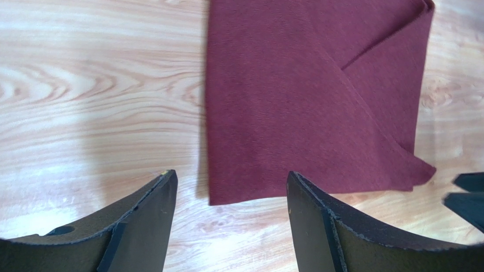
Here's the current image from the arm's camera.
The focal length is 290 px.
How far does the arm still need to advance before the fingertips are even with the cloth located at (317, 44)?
approximately 0.16 m
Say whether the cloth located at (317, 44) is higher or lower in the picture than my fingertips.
higher
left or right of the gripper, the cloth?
right
